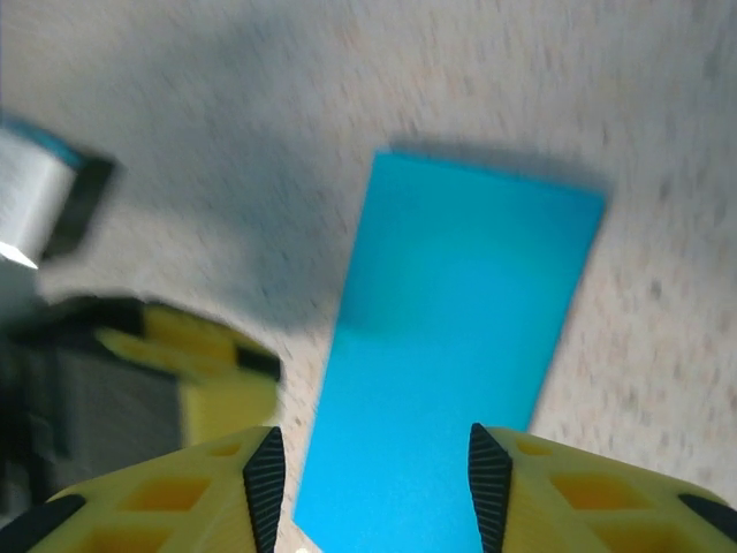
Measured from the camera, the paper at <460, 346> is 18.5 centimetres away.
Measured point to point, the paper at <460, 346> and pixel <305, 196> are 11.2 centimetres apart.
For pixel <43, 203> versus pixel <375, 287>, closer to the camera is pixel <43, 203>.
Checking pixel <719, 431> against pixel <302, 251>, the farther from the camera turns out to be pixel <302, 251>.
